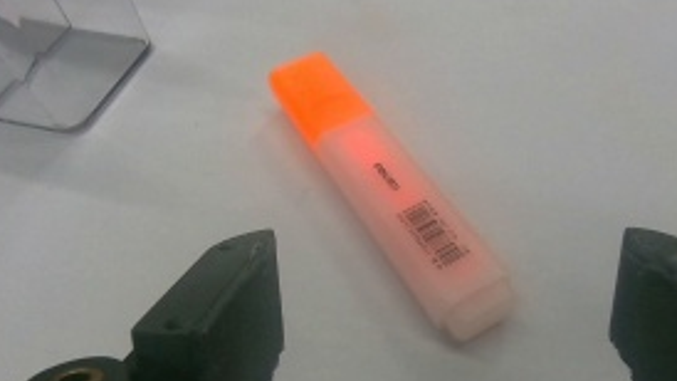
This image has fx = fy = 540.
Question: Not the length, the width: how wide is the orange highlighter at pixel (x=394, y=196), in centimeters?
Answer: 2.3 cm.

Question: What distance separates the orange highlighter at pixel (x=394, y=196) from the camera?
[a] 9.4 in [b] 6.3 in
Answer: [b] 6.3 in

